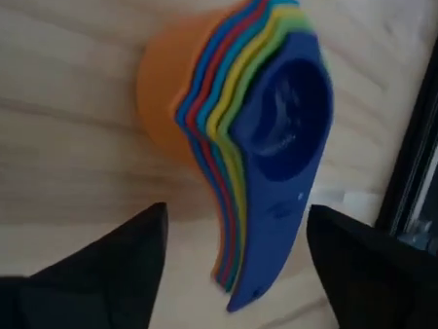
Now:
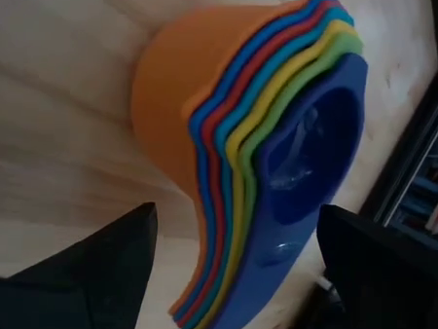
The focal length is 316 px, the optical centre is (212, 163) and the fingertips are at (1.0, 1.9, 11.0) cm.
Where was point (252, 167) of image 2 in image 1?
[232, 142]
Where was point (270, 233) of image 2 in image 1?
[267, 193]
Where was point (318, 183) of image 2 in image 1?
[305, 144]
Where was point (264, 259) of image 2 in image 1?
[269, 216]
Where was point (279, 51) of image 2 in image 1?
[234, 44]
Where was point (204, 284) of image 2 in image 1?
[229, 247]
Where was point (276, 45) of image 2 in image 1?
[230, 40]
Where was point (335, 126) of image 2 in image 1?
[307, 92]
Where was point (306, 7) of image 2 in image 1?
[248, 4]
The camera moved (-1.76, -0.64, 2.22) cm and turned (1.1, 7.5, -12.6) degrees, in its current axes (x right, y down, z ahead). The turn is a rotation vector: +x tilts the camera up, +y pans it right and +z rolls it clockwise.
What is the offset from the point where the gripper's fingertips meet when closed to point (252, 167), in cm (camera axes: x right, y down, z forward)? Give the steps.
Same point in image 1: (232, 142)
Lens distortion: small
With the camera's turn undone = (232, 142) rotated by (-1.1, -7.5, 12.6) degrees = (194, 148)
Parallax in x = 194 − 252 = -58 px
Pixels from centre = 194 − 212 = -18 px
Depth = (focal length × move right − pixels from centre × move ahead) / parallax = (316 × (-1.76) − (-18) × 2.22) / (-58) = (-556.16 − (-39.96)) / (-58) = -516.2 / (-58) = 8.9 cm
Right of the camera = (x − centre x) × depth / focal length = (252 − 212) × 8.9 / 316 = 1.1 cm
Down from the camera = (y − centre y) × depth / focal length = (167 − 163) × 8.9 / 316 = 0.1 cm
From the fingertips = (right, down, depth) − fingertips = (1.1, 0.1, 8.9) − (1.0, 1.9, 11.0) = (0.1, -1.8, -2.1) cm
If I closed now, would that point be between the fingertips? no
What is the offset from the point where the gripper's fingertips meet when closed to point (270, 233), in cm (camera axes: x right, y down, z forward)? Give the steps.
Same point in image 1: (267, 193)
Lens distortion: small
With the camera's turn undone = (267, 193) rotated by (-1.1, -7.5, 12.6) degrees = (217, 205)
Parallax in x = 217 − 270 = -53 px
Pixels from centre = 217 − 212 = 5 px
Depth = (focal length × move right − pixels from centre × move ahead) / parallax = (316 × (-1.76) − 5 × 2.22) / (-53) = (-556.16 − 11.1) / (-53) = -567.26 / (-53) = 10.7 cm
Right of the camera = (x − centre x) × depth / focal length = (270 − 212) × 10.7 / 316 = 2.0 cm
Down from the camera = (y − centre y) × depth / focal length = (233 − 163) × 10.7 / 316 = 2.4 cm
From the fingertips = (right, down, depth) − fingertips = (2.0, 2.4, 10.7) − (1.0, 1.9, 11.0) = (1.0, 0.5, -0.3) cm
If I closed now, would that point be between the fingertips? yes
